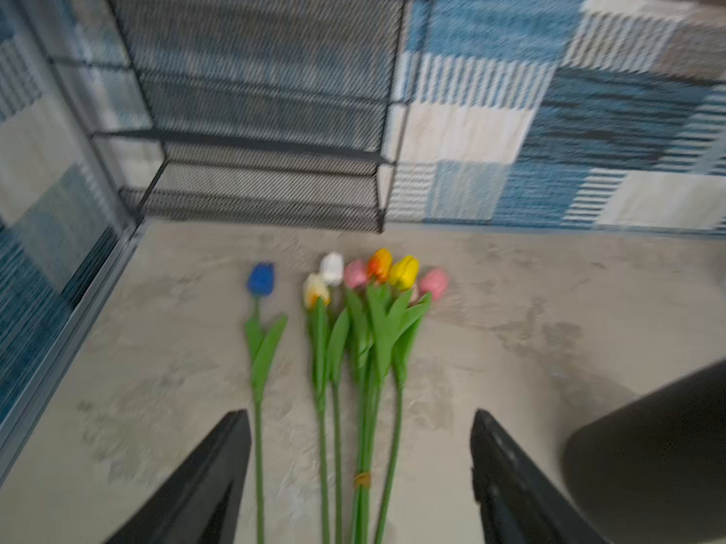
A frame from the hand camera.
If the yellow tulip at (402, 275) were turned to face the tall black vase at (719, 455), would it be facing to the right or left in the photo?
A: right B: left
A
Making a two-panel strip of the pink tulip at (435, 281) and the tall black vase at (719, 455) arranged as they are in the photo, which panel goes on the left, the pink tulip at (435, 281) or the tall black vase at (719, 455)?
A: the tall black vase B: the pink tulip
B
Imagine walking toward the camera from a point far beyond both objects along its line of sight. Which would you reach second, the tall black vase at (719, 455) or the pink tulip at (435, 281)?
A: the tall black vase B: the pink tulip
A
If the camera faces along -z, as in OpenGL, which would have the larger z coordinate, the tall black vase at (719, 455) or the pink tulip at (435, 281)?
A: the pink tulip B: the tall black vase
B
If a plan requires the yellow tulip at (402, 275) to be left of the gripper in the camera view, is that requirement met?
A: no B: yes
A
